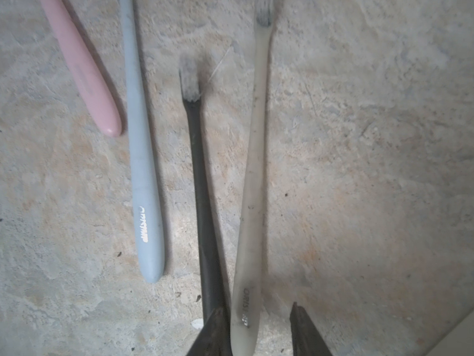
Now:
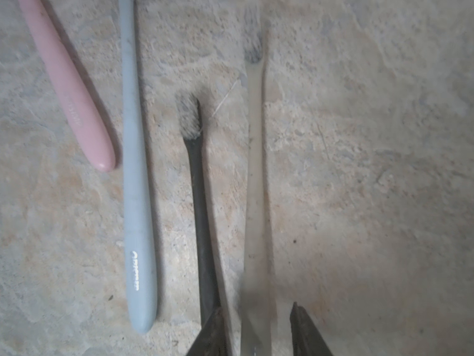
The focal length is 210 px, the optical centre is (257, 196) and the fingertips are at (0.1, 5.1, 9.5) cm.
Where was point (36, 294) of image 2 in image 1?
[53, 254]
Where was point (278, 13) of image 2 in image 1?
out of view
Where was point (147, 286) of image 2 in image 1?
[155, 239]
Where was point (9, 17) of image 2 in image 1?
[26, 2]
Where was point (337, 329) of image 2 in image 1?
[328, 277]
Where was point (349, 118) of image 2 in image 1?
[335, 76]
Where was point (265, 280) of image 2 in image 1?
[259, 232]
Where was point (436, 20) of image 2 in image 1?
out of view
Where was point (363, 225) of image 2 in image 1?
[350, 177]
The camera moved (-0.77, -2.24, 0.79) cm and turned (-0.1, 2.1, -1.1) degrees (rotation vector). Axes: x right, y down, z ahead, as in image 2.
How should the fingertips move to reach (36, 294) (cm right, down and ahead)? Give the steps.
Match in image 1: (53, 254)
Lens distortion: small
With the camera's turn undone = (53, 254) rotated by (0.1, -2.1, 1.1) degrees = (36, 252)
Disparity in y = 252 - 294 = -42 px
Pixels from centre = 252 - 196 = 56 px
Depth = (focal length · move down - pixels from centre · move ahead) / disparity = (210 · (-2.24) - 56 · 0.79) / (-42) = (-470.4 - 44.24) / (-42) = -514.64 / (-42) = 12.3 cm
Right of the camera ≈ -13.0 cm
Down from the camera ≈ 5.3 cm
Offset = (right, down, depth) - fingertips = (-13.0, 5.3, 12.3) - (0.1, 5.1, 9.5) = (-13.1, 0.2, 2.8) cm
Between the fingers? no
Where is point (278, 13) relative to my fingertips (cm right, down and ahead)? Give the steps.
Match in image 1: out of view, so can't triangulate
Depth by eye ≈ 10.8 cm
Right of the camera ≈ 1.1 cm
Down from the camera ≈ -8.8 cm
Offset = (right, down, depth) - fingertips = (1.1, -8.8, 10.8) - (0.1, 5.1, 9.5) = (1.0, -13.9, 1.3) cm
Between the fingers? no
